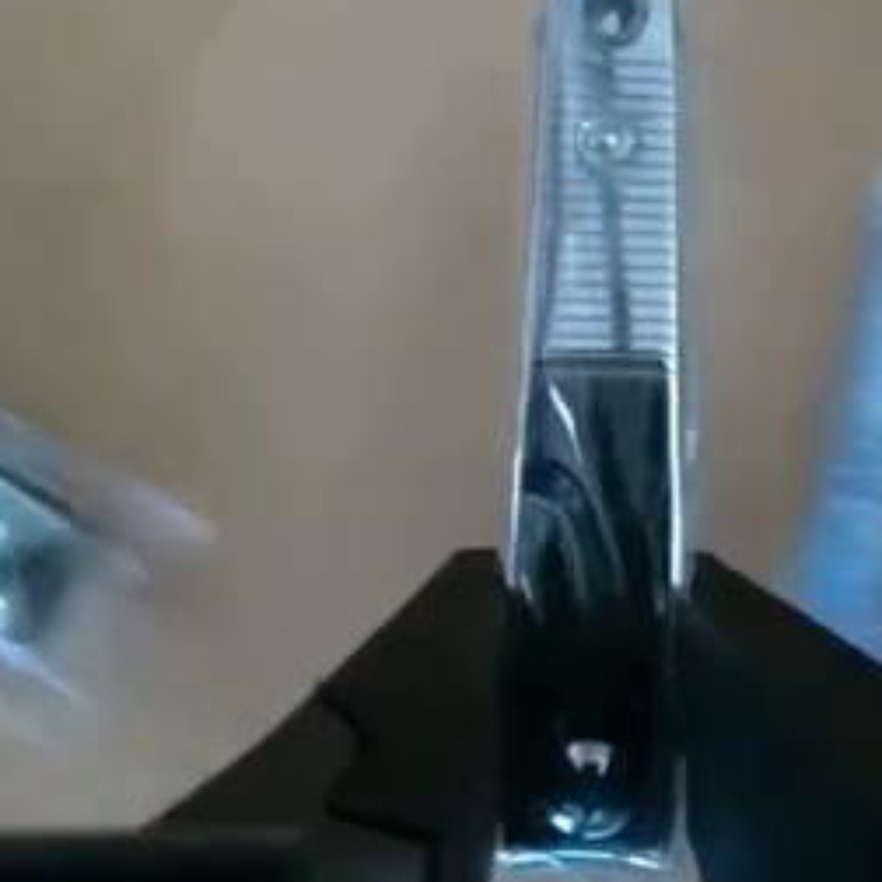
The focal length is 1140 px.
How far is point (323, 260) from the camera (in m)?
0.132
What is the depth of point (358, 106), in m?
0.132
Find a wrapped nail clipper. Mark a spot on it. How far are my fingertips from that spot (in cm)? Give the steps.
Where the fingertips would meet: at (594, 604), depth ≈ 10.9 cm
Wrapped nail clipper: at (603, 204), depth ≈ 10.4 cm
Forward = object depth − fingertip depth = 10.4 − 10.9 = -0.5 cm
Right of the fingertips ≈ 0.0 cm
Down from the fingertips ≈ -3.7 cm
Straight-line distance = √(forward² + right² + down²) = √((-0.5)² + 0.0² + (-3.7)²) = 3.7 cm
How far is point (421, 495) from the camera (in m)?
0.134
